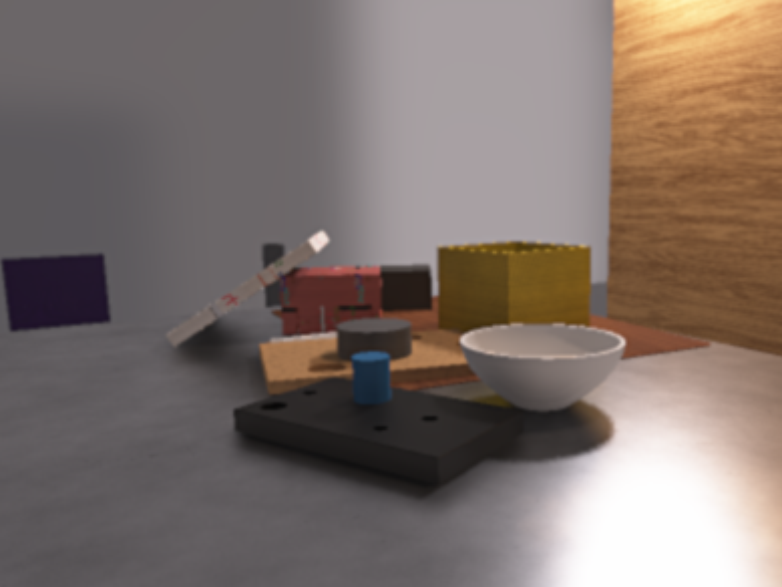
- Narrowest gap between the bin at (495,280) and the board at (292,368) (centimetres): 0.7 cm
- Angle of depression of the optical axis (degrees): 8°
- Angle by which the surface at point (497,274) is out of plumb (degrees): 0°
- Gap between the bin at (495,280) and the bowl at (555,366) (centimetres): 9.2 cm
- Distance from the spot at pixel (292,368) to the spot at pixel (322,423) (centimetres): 12.6 cm
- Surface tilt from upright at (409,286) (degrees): 0°
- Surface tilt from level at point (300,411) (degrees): 0°
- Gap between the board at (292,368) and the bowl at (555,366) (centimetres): 3.1 cm
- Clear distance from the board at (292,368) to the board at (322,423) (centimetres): 1.2 cm
